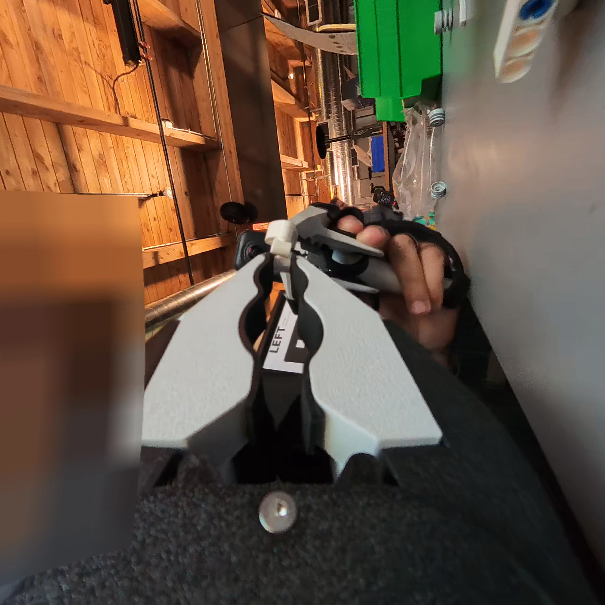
**Question:** Point (37, 66) closer than 95 centimetres to the lens? (yes/no)
**Answer:** no

**Question:** what is distance of point (426, 378) to the camera
(in centimetres) Leave out the unit.
**Answer:** 8

**Question:** In terms of distance to the camera, which is greater: point (220, 12) or point (516, 338)?
**Answer:** point (220, 12)

**Question:** What's the camera depth reading for point (252, 301) (centimetres)? Leave out the unit.
**Answer:** 10

**Question:** distance from camera to point (25, 12) (centimetres)? Leave out the unit.
**Answer:** 221

